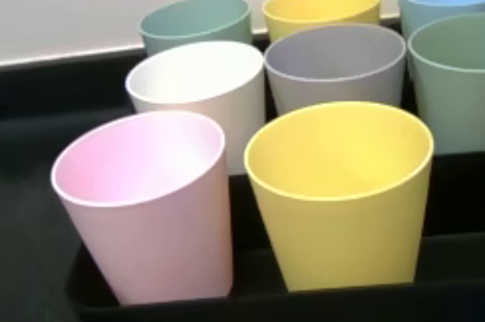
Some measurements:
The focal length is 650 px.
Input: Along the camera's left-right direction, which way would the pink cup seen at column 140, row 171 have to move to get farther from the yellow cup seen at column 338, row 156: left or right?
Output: left
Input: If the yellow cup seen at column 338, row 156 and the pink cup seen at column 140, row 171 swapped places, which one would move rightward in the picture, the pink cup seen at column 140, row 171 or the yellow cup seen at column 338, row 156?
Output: the pink cup
